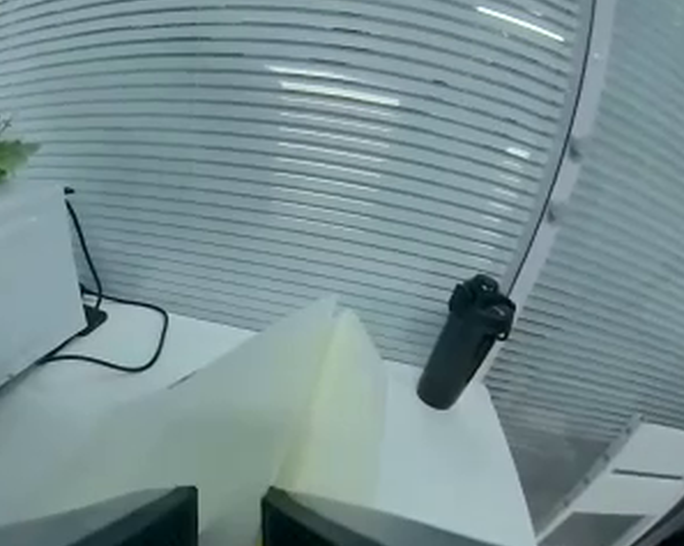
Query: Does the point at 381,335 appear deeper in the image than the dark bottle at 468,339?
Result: yes
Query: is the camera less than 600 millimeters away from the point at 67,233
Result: yes
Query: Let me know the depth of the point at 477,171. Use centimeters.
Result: I'd say 52.4 centimeters.
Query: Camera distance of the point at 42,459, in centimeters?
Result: The camera is 26.2 centimeters from the point at 42,459.
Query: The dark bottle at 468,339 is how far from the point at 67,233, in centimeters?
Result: Straight line: 59.2 centimeters.
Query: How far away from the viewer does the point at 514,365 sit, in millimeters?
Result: The point at 514,365 sits about 657 millimeters away.
